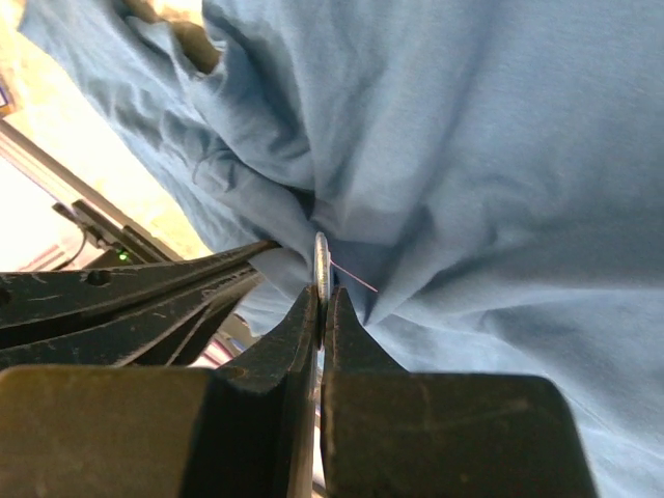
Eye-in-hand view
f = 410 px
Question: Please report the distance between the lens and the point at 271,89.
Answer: 17.5 cm

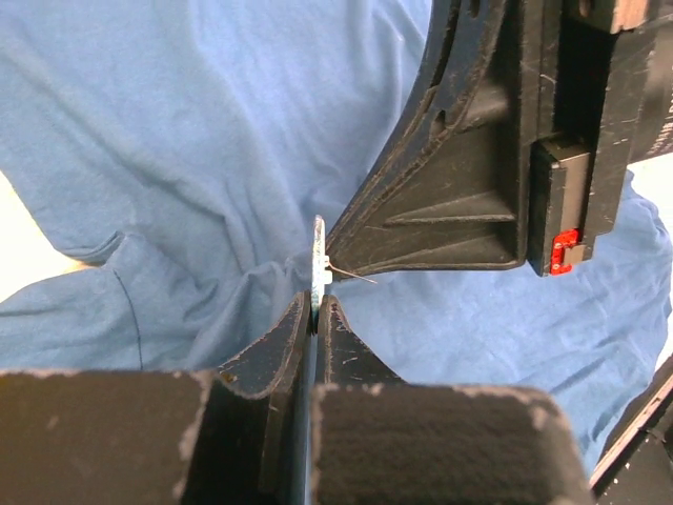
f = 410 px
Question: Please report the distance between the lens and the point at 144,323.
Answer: 18.5 cm

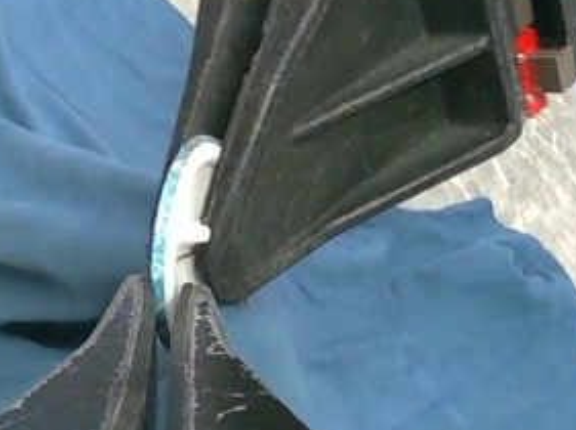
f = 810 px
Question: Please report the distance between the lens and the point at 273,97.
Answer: 15.3 cm

